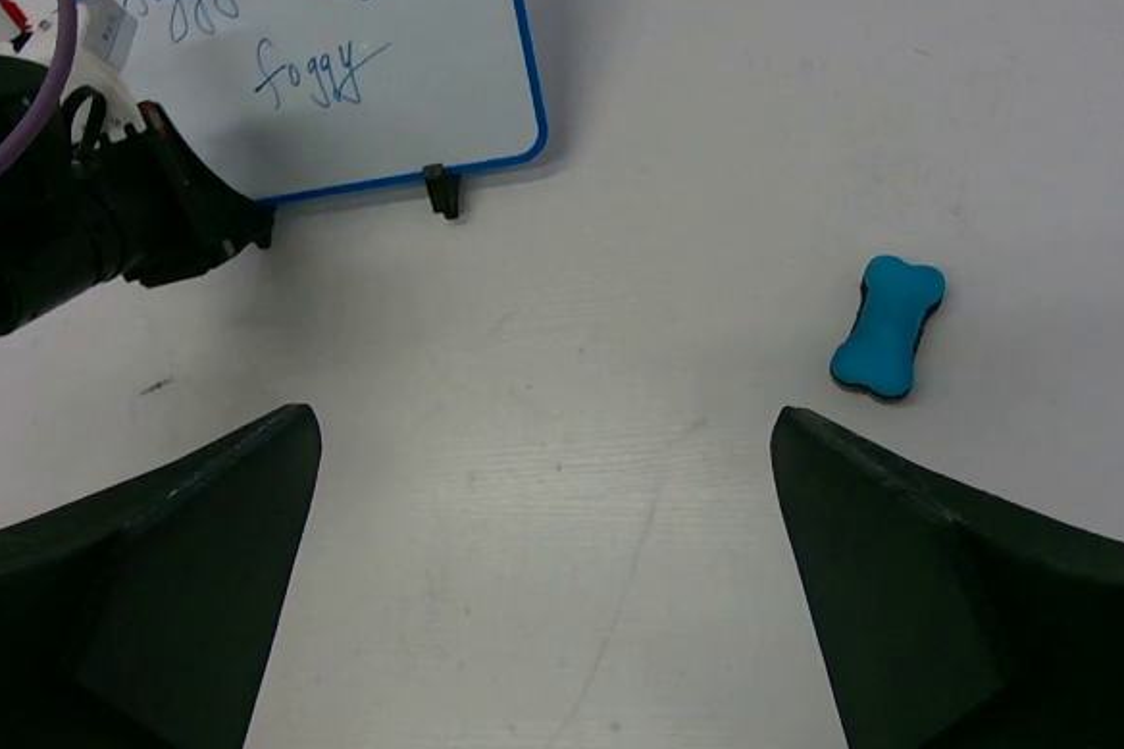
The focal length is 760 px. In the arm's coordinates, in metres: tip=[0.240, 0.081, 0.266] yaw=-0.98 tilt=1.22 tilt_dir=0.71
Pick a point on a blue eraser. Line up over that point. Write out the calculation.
Blue eraser: at (888, 326)
Where the gripper would land: (702, 514)
Gap right in the image: about 0.099 m
Gap up in the image: about 0.087 m
Image right, in the arm's axes = (cos(yaw), sin(yaw)) = (cos(-0.98), sin(-0.98)) = (0.557, -0.830)
Image up, in the arm's axes = (-sin(yaw), cos(yaw)) = (0.830, 0.557)
Move = gap right * image right + gap up * image up = 0.099 * (0.557, -0.830) + 0.087 * (0.830, 0.557) = (0.127, -0.034) m
New position = tip + move = (0.240, 0.081) + (0.127, -0.034) = (0.367, 0.047) m
Distance to move = sqrt(0.127^2 + (-0.034)^2) = 0.131 m
Lined up before the move (within 0.02 m)? 0.131 >= 0.02, so no
